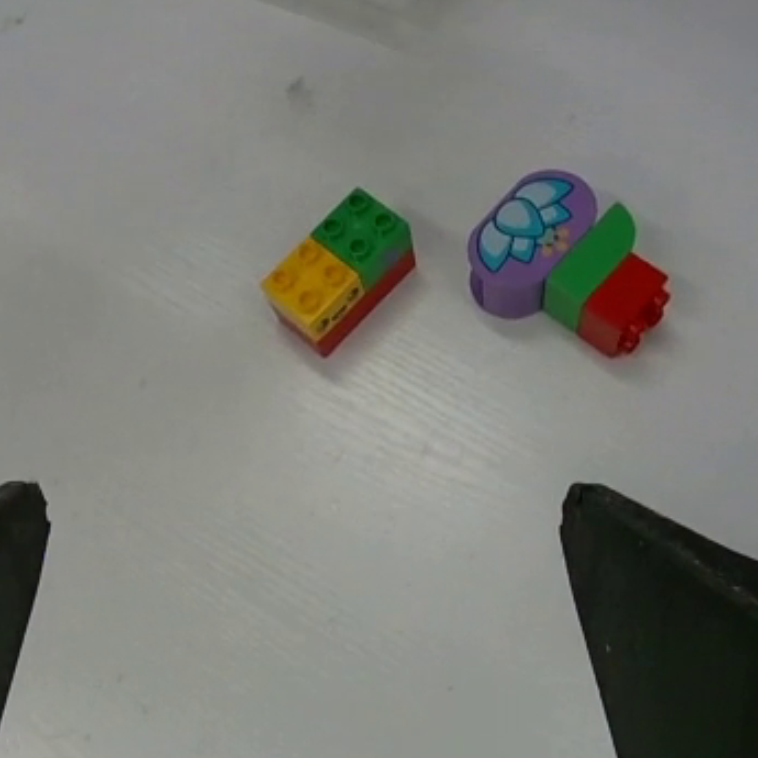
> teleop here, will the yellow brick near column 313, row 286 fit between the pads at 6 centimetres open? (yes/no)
Yes
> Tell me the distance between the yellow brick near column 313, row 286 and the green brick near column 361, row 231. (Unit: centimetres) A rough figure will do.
3
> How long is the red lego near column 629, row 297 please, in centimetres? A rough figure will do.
4
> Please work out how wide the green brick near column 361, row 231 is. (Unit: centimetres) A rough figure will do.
4
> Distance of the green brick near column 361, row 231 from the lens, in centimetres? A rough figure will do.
38
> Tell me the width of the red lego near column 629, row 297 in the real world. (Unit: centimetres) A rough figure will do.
3
